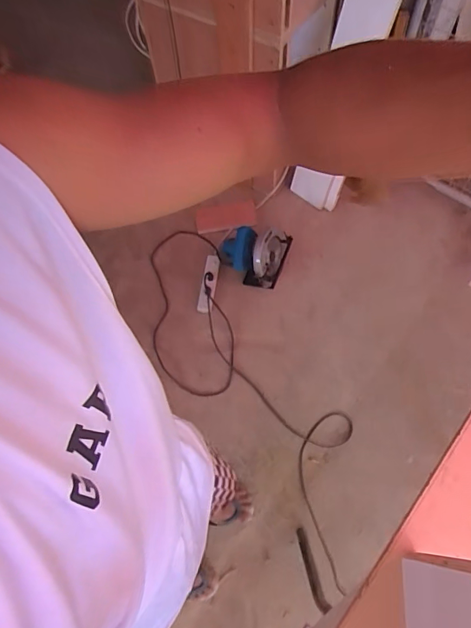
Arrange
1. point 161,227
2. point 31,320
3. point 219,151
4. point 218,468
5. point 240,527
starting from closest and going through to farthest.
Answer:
point 31,320, point 219,151, point 218,468, point 240,527, point 161,227

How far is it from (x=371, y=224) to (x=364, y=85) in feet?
5.326

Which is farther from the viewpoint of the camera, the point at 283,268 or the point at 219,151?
the point at 283,268

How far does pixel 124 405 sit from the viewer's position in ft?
1.046

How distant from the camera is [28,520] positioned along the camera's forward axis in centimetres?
23.2

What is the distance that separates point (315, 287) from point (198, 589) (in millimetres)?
1120

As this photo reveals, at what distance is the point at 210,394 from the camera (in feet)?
4.957

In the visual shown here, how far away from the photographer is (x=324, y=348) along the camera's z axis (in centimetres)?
163.7

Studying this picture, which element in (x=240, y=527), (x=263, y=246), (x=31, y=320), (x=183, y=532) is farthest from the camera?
(x=263, y=246)

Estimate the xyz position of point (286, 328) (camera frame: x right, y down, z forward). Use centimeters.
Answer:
(20.0, 5.8, 168.1)

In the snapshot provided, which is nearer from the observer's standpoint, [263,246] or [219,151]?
[219,151]

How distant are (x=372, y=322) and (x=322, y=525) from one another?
0.756m

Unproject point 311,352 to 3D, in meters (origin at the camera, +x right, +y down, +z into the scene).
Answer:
(0.289, 0.147, 1.636)

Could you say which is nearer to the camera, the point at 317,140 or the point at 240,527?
the point at 317,140

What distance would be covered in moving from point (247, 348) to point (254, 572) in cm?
72.4

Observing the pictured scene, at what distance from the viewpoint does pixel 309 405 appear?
1.542 metres

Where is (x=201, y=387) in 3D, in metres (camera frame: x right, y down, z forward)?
(-0.122, 0.262, 1.523)

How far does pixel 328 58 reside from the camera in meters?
0.280

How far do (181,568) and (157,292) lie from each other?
1273 millimetres

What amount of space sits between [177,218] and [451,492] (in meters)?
1.437

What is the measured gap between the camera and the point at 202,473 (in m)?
0.652

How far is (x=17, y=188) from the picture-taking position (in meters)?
0.214

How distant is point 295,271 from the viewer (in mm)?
1744
